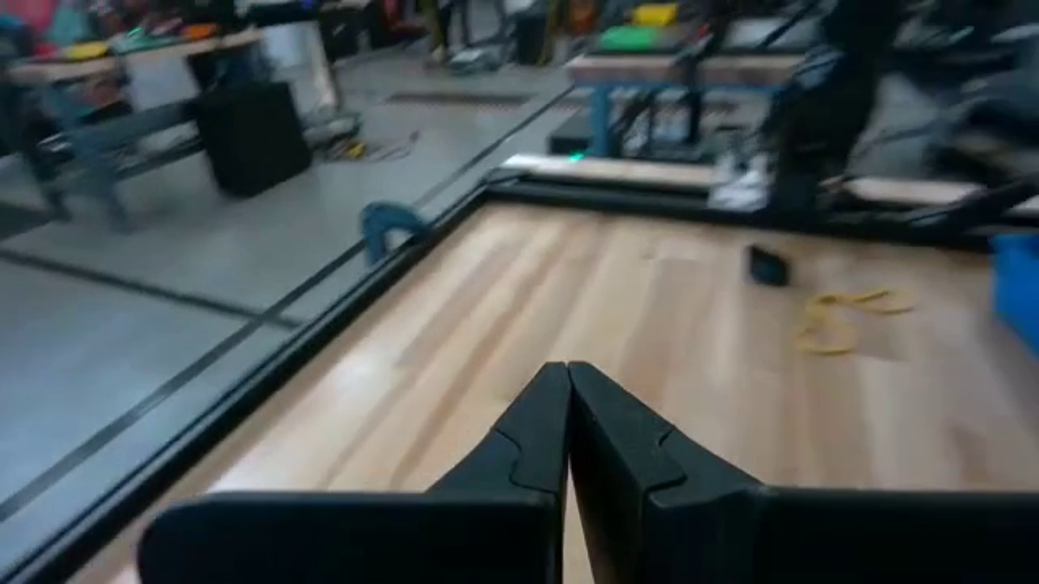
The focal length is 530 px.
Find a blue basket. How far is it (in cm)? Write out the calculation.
Location: (1015, 245)
Opposite edges: (1016, 236), (1016, 331)
Size in the image = 331 - 236 = 95 px
Actual size ≈ 7.6 cm
Distance from the camera = focal length * actual size / size in the image = 530 * 7.6 / 95 = 42.4 cm
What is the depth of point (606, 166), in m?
0.751
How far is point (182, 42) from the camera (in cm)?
292.2
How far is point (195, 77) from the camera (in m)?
3.417
